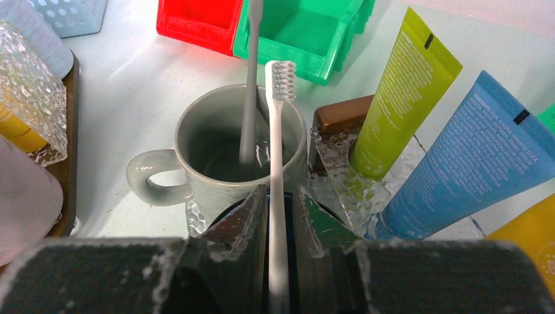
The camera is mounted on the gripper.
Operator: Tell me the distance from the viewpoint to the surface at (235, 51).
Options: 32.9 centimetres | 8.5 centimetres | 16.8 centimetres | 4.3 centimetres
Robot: 32.9 centimetres
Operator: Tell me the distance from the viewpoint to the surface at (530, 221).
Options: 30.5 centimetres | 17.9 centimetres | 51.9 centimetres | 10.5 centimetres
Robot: 10.5 centimetres
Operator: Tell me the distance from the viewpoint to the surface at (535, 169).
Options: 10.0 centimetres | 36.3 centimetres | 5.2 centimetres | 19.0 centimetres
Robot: 10.0 centimetres
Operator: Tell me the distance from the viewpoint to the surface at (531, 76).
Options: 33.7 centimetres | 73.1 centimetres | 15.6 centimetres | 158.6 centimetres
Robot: 33.7 centimetres
